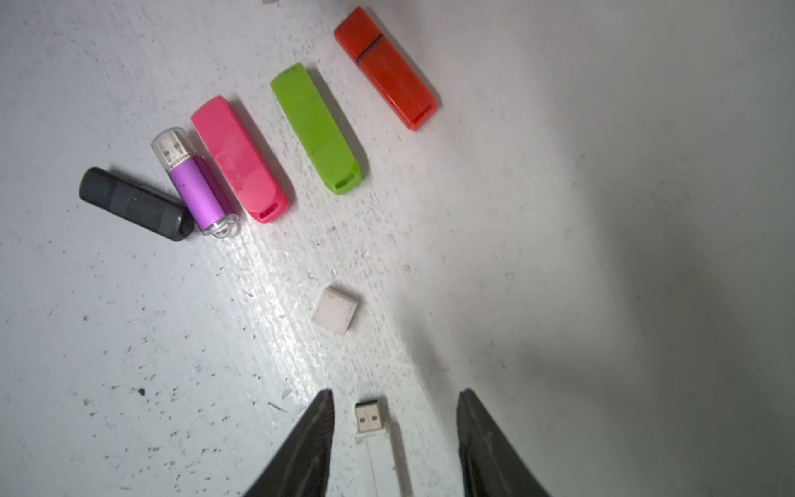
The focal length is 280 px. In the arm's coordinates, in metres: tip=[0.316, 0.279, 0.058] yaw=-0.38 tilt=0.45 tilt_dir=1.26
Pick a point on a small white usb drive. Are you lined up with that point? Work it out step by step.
Small white usb drive: pixel (374, 434)
Going straight down, the gripper lands at: (399, 352)
Error right in the image ≈ -0.013 m
Error up in the image ≈ -0.038 m
Image right, in the arm's axes = (cos(yaw), sin(yaw)) = (cos(-0.38), sin(-0.38)) = (0.929, -0.371)
Image up, in the arm's axes = (-sin(yaw), cos(yaw)) = (0.371, 0.929)
Move = error right * image right + error up * image up = -0.013 * (0.929, -0.371) + (-0.038) * (0.371, 0.929) = (-0.026, -0.030) m
Goal = tip + move = (0.316, 0.279) + (-0.026, -0.030) = (0.290, 0.249) m
Length of the move = sqrt((-0.026)^2 + (-0.030)^2) = 0.040 m
Lined up (within 0.02 m)? 0.040 >= 0.02, so no
